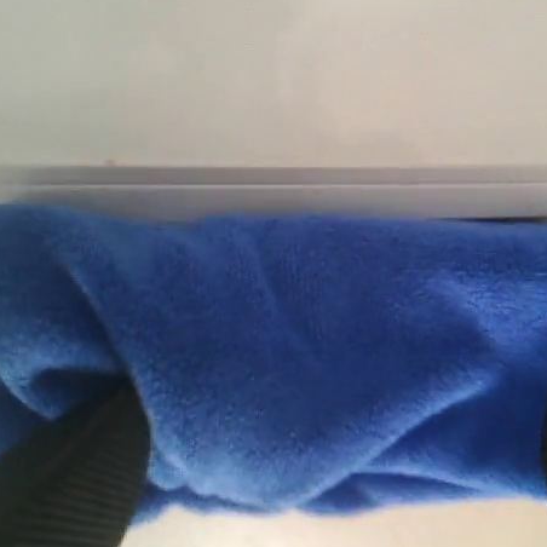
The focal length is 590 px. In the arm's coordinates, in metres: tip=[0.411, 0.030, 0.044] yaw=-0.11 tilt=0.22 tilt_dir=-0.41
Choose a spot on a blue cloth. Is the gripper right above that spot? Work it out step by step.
Blue cloth: pixel (324, 364)
Where the gripper would land: (339, 366)
Offset right in the picture ≈ -0.003 m
Offset up in the picture ≈ 0.001 m
Picture right, in the arm's axes = (cos(yaw), sin(yaw)) = (cos(-0.11), sin(-0.11)) = (0.994, -0.110)
Picture up, in the arm's axes = (-sin(yaw), cos(yaw)) = (0.110, 0.994)
Move = offset right · picture right + offset up · picture up = -0.003 · (0.994, -0.110) + 0.001 · (0.110, 0.994) = (-0.003, 0.001) m
Target = tip + move = (0.411, 0.030) + (-0.003, 0.001) = (0.408, 0.031) m
Length of the move = √((-0.003)² + 0.001²) = 0.003 m
Lined up (within 0.02 m)? 0.003 < 0.02, so yes
